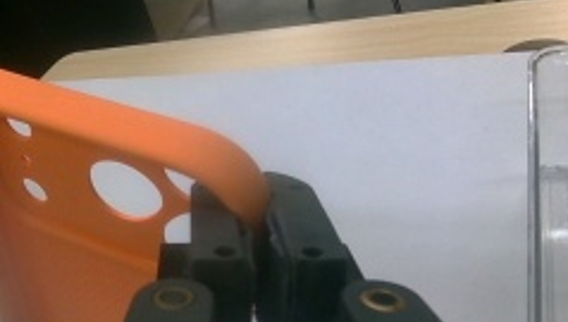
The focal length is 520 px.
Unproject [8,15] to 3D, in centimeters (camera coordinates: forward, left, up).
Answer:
(142.1, 80.4, 42.9)

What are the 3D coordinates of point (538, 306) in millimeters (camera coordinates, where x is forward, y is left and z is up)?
(236, -106, -62)

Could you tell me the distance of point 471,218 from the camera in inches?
11.41

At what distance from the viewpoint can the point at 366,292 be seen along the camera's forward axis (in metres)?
0.074

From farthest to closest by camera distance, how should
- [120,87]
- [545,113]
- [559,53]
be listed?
[120,87] → [545,113] → [559,53]

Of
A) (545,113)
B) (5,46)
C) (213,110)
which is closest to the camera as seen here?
(545,113)

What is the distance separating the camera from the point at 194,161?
0.095 m

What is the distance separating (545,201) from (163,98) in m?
0.311

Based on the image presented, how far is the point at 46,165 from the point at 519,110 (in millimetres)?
297

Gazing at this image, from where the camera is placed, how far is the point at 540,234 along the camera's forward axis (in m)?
0.270

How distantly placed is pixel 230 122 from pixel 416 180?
156 mm

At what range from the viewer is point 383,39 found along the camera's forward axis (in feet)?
1.549

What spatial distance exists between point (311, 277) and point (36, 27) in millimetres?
1636

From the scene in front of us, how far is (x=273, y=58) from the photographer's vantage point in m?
0.502

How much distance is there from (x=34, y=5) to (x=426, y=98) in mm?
1388

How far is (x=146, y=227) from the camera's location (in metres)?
0.123

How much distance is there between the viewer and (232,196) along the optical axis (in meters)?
0.096

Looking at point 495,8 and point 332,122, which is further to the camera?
point 495,8

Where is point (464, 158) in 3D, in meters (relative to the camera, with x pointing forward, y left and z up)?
(0.322, -0.102, 0.001)

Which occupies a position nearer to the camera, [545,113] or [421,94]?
[545,113]

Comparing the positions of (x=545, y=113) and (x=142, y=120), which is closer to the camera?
(x=142, y=120)

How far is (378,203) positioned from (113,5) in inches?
49.63

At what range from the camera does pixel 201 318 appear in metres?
0.064
